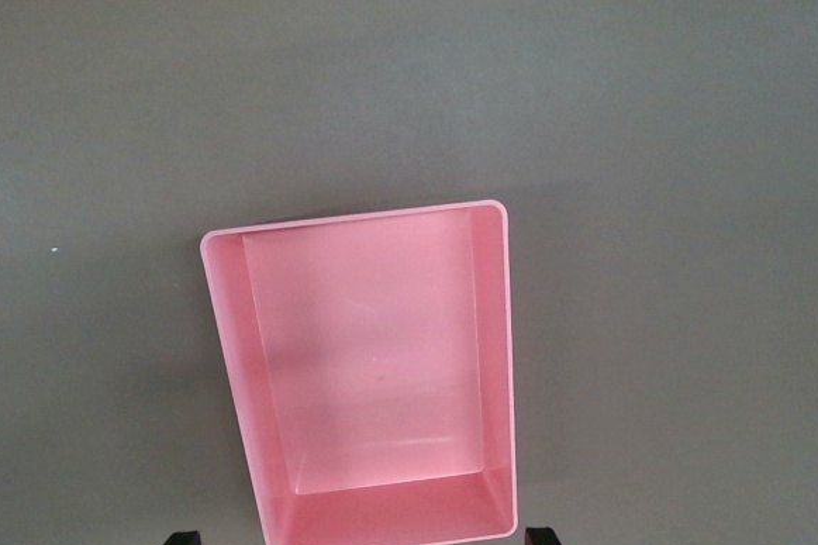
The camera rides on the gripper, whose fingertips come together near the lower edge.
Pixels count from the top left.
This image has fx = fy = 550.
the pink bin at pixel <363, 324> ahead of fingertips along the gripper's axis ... 38.8cm
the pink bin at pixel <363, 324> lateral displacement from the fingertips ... 2.2cm to the left
